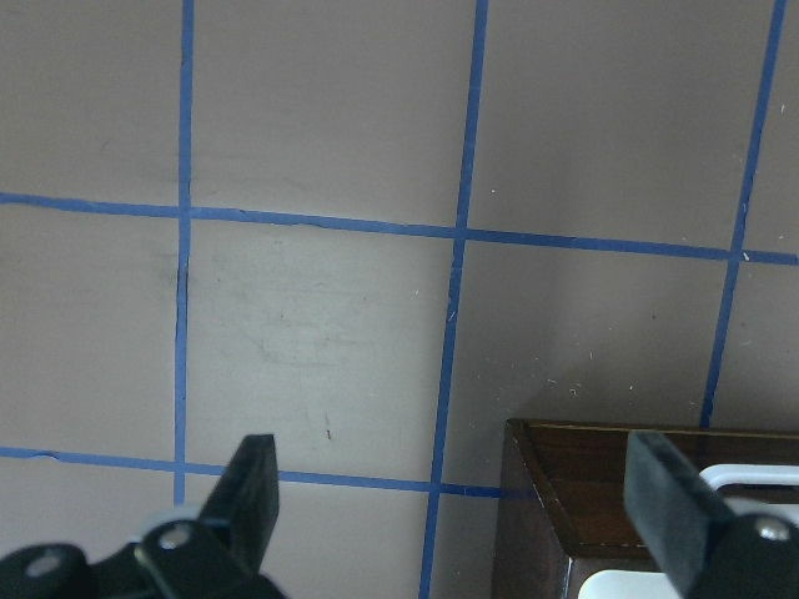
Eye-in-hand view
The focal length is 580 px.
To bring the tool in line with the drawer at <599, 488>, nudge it right.
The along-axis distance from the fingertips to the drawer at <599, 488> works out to 9 inches.
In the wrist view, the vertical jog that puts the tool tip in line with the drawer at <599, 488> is 6 inches down.
